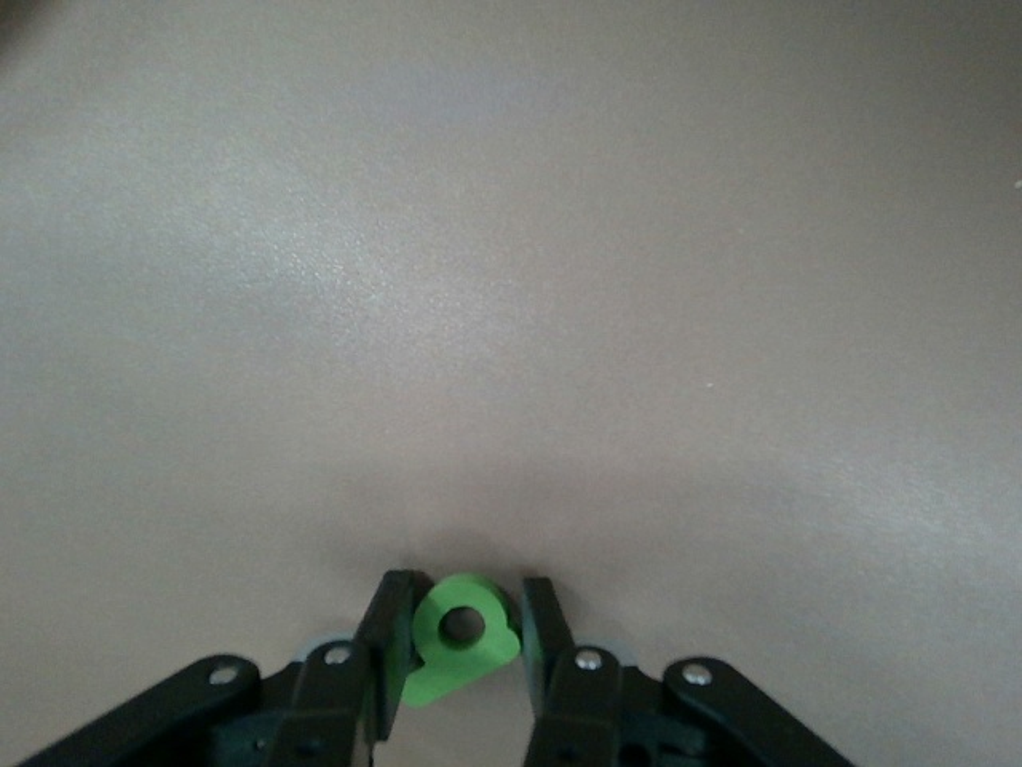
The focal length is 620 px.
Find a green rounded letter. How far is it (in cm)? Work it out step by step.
Position in the image: (447, 663)
Edge pixels: (427, 593), (470, 682)
Size in the image = √((470 − 427)² + (682 − 593)²) = 99 px
Physical size ≈ 2.4 cm
Depth = focal length × physical size ÷ size in the image = 620 × 2.4 ÷ 99 = 15.0 cm
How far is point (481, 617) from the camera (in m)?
0.155
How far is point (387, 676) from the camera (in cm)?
12.7
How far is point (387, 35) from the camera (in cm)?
16.4
